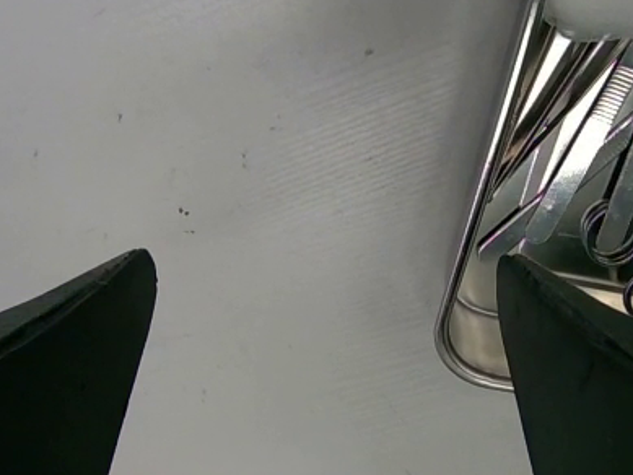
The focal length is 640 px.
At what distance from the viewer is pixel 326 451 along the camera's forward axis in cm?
36.5

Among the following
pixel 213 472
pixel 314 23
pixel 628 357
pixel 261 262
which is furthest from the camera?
pixel 213 472

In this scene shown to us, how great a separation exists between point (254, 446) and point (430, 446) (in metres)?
0.098

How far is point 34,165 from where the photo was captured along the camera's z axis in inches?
11.59

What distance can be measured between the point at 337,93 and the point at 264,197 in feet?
0.195

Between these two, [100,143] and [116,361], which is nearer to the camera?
[116,361]

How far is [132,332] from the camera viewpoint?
5.44 inches

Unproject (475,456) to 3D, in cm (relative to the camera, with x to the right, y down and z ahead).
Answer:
(8.8, 12.0, 35.5)

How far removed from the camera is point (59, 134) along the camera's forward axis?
0.935ft

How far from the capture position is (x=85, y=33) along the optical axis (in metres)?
0.261

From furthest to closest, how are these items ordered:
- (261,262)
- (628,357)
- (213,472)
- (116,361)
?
(213,472) > (261,262) > (116,361) > (628,357)

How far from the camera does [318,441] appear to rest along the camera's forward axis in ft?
1.185

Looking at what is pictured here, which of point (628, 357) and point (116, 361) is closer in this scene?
point (628, 357)

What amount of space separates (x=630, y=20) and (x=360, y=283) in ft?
0.532

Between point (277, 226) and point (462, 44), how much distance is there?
0.378ft

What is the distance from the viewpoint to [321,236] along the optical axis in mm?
297

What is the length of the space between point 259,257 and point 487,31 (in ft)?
0.473

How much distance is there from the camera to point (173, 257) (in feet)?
1.021

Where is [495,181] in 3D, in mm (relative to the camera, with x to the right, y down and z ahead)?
(76, -24, 269)

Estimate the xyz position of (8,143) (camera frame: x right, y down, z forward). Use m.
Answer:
(-0.138, -0.042, 0.290)

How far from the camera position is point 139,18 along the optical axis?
0.255 metres

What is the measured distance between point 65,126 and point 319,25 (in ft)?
0.398

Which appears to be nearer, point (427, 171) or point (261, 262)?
point (427, 171)
